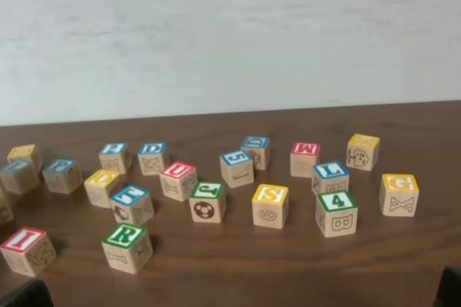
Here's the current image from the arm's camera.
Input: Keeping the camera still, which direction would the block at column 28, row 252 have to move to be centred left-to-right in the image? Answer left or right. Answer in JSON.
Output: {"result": "right"}
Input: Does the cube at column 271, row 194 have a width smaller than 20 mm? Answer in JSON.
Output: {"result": false}
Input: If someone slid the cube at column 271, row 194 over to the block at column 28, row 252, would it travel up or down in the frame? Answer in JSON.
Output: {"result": "down"}
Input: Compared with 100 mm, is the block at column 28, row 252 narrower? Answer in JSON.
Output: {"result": true}
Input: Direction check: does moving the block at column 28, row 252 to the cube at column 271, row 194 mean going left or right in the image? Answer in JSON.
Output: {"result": "right"}
